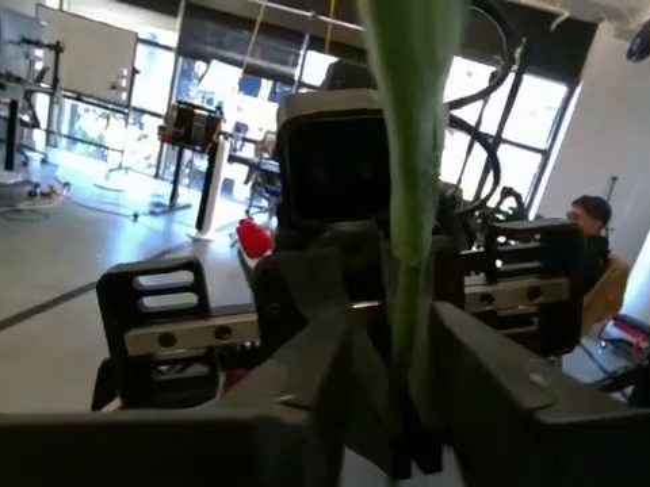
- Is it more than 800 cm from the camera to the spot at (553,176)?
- nope
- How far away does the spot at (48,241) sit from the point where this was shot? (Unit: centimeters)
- ~318.7 cm
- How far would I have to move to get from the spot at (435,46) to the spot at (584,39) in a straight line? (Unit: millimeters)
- ~5435 mm
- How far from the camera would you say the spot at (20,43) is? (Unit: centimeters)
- ~338.9 cm
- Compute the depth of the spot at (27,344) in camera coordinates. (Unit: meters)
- ~2.045 m
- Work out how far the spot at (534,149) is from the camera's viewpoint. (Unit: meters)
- ~4.633 m
